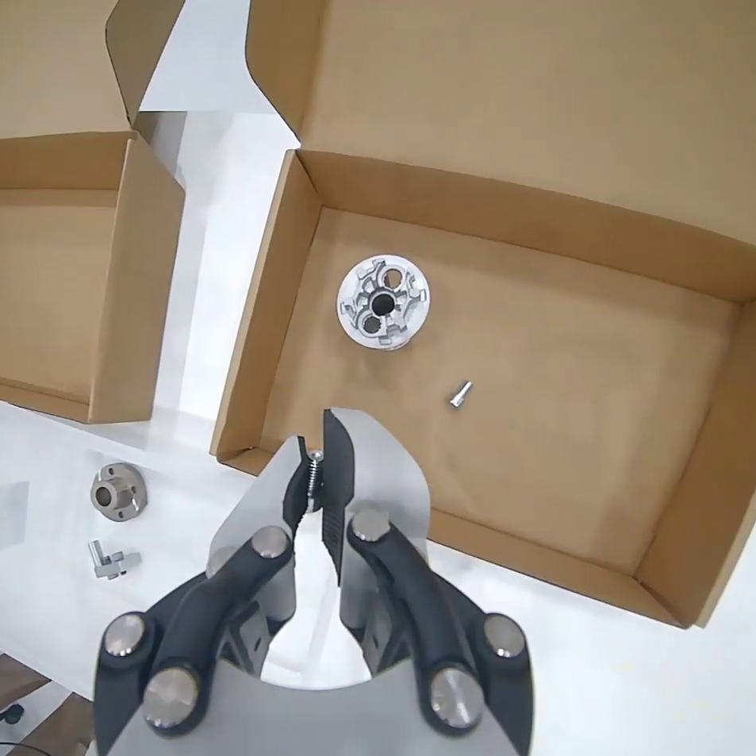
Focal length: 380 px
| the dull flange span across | 2.0 in |
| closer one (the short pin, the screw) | the screw |
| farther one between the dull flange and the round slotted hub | the dull flange |
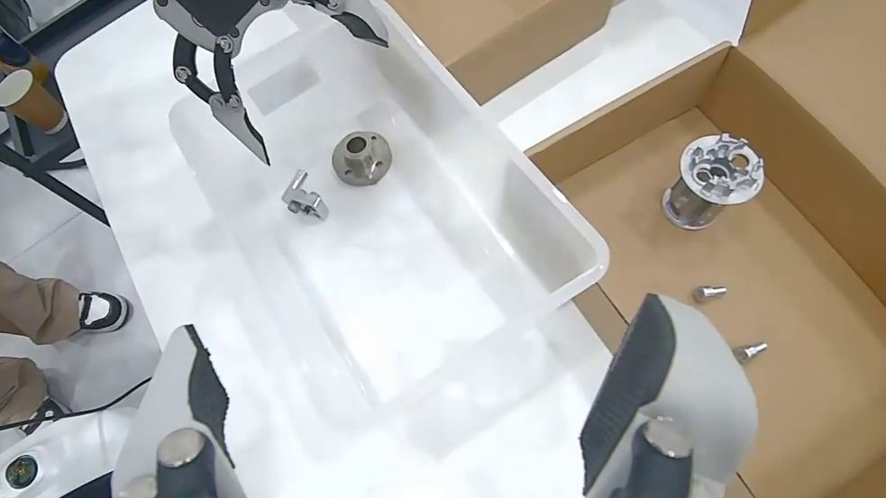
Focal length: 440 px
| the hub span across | 2.1 in |
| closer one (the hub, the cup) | the hub |
